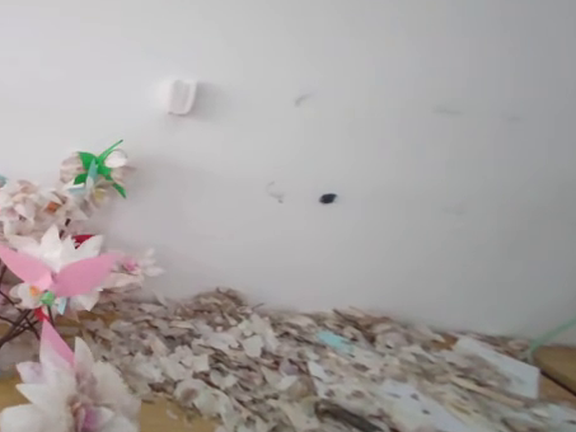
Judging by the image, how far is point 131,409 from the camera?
25.3 cm

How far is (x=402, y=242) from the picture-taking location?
79.8 centimetres

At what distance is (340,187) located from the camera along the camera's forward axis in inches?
27.59

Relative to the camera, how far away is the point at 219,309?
0.674m

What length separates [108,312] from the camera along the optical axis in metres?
0.612

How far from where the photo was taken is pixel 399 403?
0.633 metres

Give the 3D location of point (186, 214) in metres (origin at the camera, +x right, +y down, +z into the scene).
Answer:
(-0.133, 0.002, 0.630)

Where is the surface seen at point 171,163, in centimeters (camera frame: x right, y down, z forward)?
(-14.2, -9.3, 57.2)

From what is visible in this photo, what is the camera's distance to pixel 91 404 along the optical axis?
0.732 ft

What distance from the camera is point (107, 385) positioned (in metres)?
0.237

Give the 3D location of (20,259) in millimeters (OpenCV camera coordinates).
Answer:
(-155, 44, 227)

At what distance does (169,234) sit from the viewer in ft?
2.077
